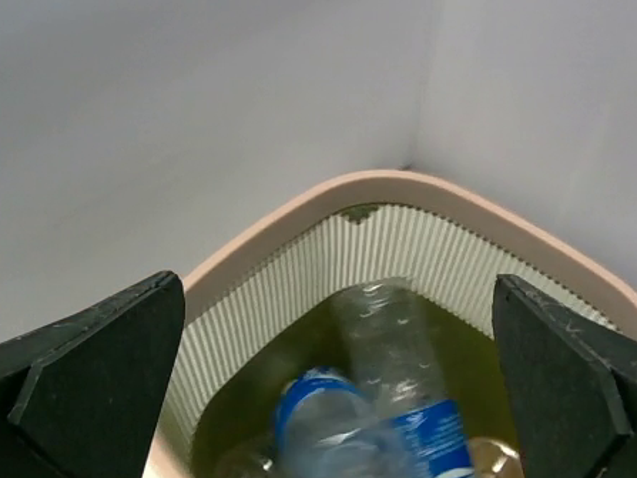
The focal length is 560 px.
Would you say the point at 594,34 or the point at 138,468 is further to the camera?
the point at 594,34

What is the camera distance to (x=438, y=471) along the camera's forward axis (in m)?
0.332

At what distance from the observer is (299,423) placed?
0.387 m

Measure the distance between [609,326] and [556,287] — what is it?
0.039 metres

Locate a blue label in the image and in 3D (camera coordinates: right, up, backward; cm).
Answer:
[442, 448], at (7.6, -12.8, -34.0)

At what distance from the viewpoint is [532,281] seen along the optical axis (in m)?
0.360

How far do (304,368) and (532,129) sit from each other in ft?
1.472

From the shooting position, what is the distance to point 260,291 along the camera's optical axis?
363mm

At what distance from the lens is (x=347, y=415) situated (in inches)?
15.12

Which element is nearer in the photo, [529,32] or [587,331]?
[587,331]

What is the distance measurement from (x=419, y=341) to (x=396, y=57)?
0.404 m

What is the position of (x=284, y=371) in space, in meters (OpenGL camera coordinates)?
(-0.025, -0.101, -0.433)

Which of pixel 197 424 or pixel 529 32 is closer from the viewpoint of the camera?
pixel 197 424

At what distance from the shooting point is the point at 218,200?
585 millimetres

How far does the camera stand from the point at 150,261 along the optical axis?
0.553 metres

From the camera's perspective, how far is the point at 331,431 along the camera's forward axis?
14.74 inches

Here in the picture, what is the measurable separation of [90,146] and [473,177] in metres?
0.548

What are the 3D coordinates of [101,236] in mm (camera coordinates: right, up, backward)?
(-185, 3, -491)
